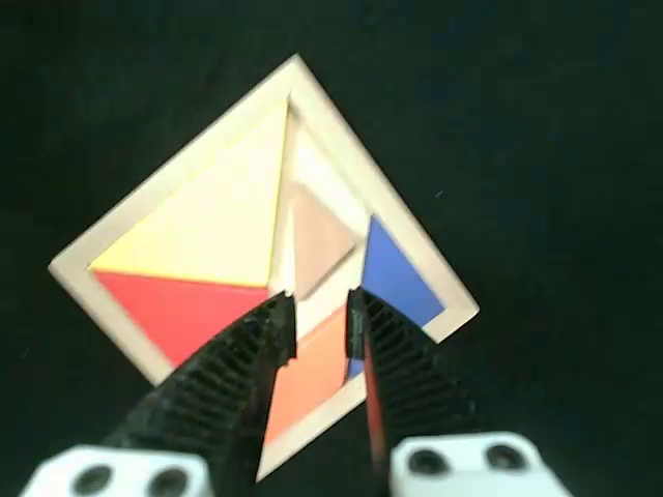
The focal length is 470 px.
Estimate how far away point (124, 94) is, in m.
0.174
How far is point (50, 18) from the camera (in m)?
0.167
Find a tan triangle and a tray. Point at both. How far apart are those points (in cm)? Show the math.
Tan triangle: at (317, 239), depth ≈ 19.0 cm
Tray: at (171, 171), depth ≈ 18.0 cm
Offset across the image ≈ 6.1 cm
Depth offset = 19.0 − 18.0 = 1.0 cm
Straight-line distance = √(offset across the image² + depth offset²) = √(6.1² + 1.0²) = 6.2 cm
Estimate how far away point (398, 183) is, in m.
0.188
